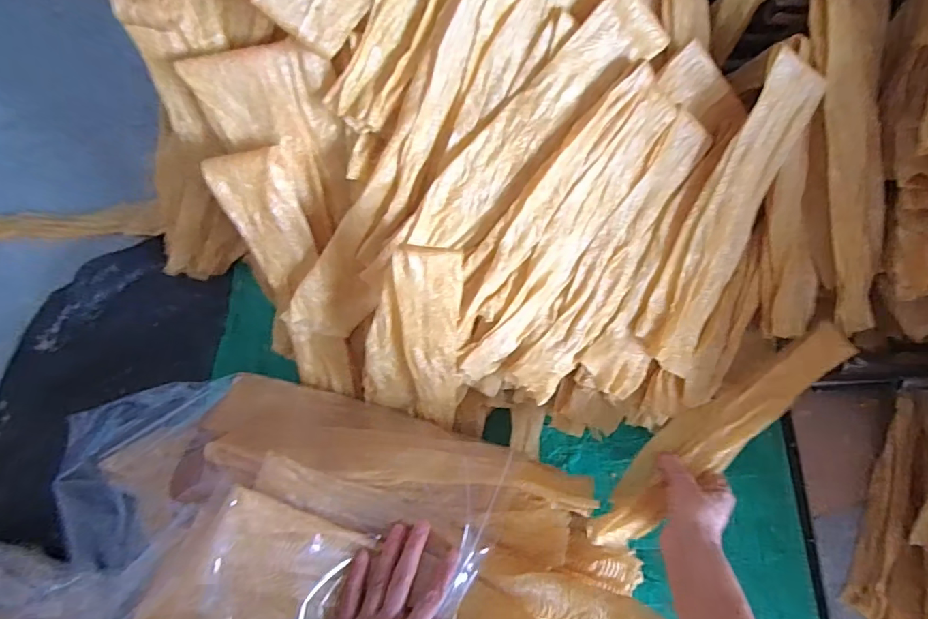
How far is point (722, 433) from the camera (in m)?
0.517
